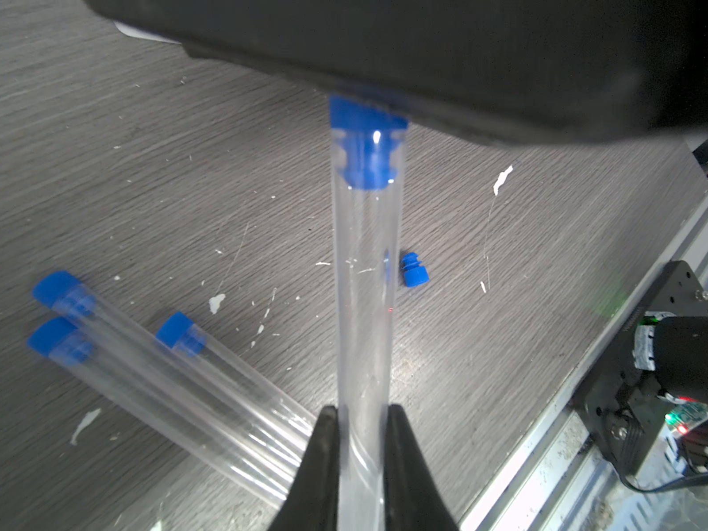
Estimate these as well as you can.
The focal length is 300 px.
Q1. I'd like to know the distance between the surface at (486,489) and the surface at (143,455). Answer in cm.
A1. 20.8 cm

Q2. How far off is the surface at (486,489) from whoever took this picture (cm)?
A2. 20.4 cm

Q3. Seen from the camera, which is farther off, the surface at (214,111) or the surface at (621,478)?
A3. the surface at (621,478)

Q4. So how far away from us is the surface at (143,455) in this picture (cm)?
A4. 14.7 cm

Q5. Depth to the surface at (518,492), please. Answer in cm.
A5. 21.1 cm

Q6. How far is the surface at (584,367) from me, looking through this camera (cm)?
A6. 24.8 cm

